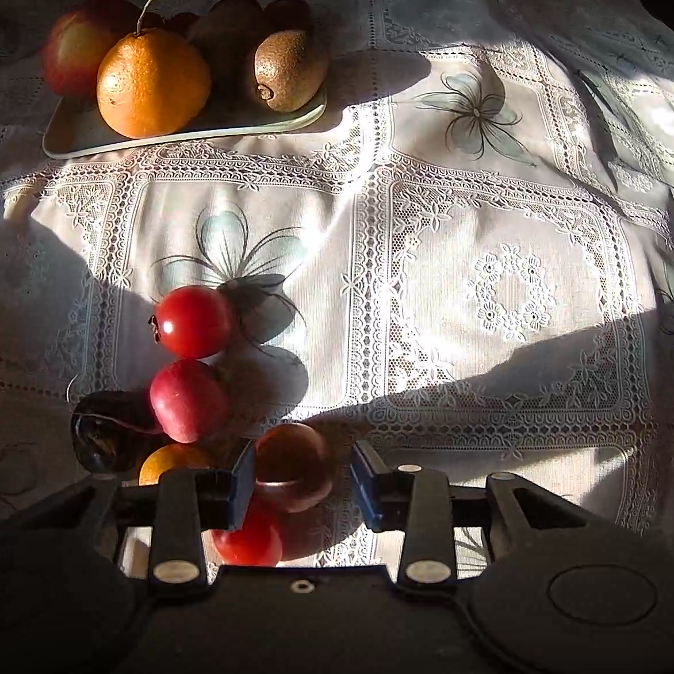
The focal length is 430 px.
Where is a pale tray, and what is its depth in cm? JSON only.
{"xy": [186, 136], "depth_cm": 21.4}
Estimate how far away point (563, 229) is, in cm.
18.0
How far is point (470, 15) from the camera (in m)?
0.249
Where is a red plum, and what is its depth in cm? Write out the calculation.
Pixel: (188, 400)
Edge pixels: (169, 364), (205, 436)
Size in pixels = √((205 - 169)² + (436 - 364)²) = 80 px
True size ≈ 3.3 cm
Distance from the camera = focal length × true size / size in pixels = 430 × 3.3 / 80 = 17.7 cm
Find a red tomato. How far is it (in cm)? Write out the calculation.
Pixel: (194, 321)
Edge pixels: (153, 322), (232, 322)
Size in pixels = 232 - 153 = 79 px
True size ≈ 3.4 cm
Distance from the camera = focal length × true size / size in pixels = 430 × 3.4 / 79 = 18.5 cm
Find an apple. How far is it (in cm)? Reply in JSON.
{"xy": [79, 42], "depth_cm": 18.0}
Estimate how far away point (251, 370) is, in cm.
18.9
